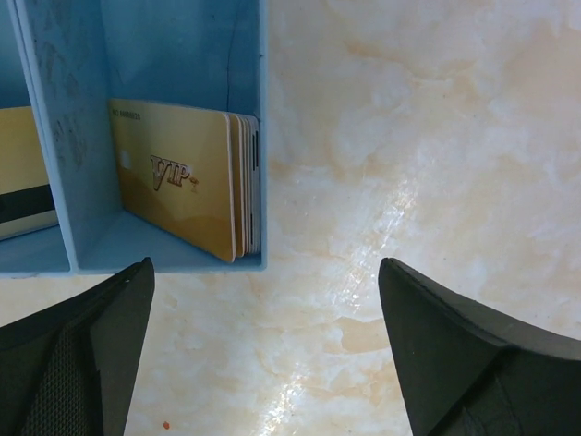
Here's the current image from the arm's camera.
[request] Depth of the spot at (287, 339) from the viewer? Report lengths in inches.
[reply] 10.1 in
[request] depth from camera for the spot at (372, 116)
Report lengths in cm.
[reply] 20.4 cm
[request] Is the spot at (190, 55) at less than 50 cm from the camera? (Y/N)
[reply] Y
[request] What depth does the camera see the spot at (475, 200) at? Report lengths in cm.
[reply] 22.5 cm
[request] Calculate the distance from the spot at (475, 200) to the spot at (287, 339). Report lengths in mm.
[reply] 139 mm
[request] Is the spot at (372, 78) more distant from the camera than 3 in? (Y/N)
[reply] Y
